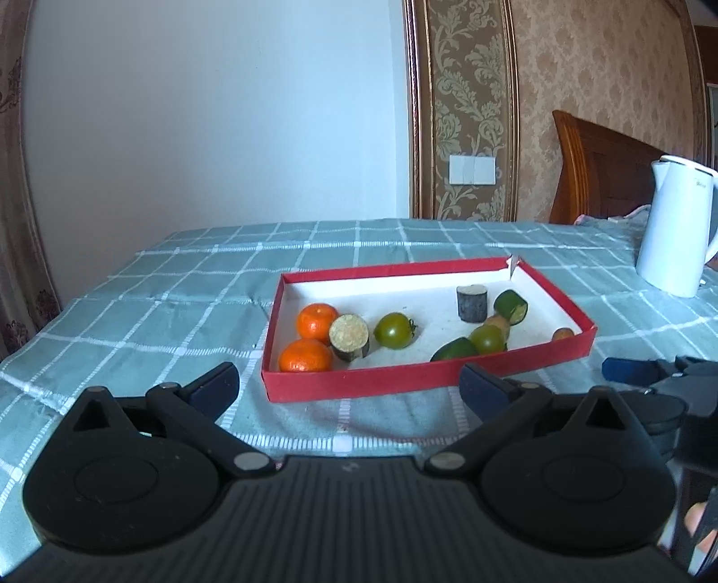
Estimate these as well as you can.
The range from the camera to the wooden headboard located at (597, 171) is 39.4 inches.
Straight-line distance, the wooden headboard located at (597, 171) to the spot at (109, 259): 71.1 inches.
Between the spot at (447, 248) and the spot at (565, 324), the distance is 11.3 inches.
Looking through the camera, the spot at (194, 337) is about 13.4 inches away.
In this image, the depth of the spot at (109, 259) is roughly 34.8 inches.
